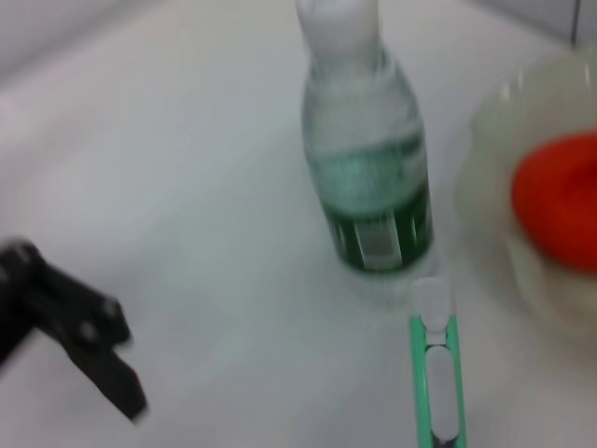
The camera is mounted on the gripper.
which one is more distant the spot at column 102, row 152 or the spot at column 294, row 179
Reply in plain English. Between the spot at column 102, row 152 and the spot at column 294, row 179, the object deeper in the scene is the spot at column 102, row 152.
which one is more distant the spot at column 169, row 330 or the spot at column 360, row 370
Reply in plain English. Between the spot at column 169, row 330 and the spot at column 360, row 370, the object deeper in the scene is the spot at column 169, row 330.
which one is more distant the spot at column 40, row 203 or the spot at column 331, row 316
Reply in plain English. Between the spot at column 40, row 203 and the spot at column 331, row 316, the object deeper in the scene is the spot at column 40, row 203.
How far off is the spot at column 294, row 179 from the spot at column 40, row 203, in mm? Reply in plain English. The spot at column 294, row 179 lies at a distance from the spot at column 40, row 203 of about 253 millimeters.
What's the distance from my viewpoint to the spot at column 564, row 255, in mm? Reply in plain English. In camera coordinates, the spot at column 564, row 255 has a depth of 307 millimeters.
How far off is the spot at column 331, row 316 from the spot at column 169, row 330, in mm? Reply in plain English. Going straight from the spot at column 169, row 330 to the spot at column 331, row 316 covers 117 millimeters.
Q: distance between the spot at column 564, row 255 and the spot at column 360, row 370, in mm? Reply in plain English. The direct distance between the spot at column 564, row 255 and the spot at column 360, row 370 works out to 131 millimeters.
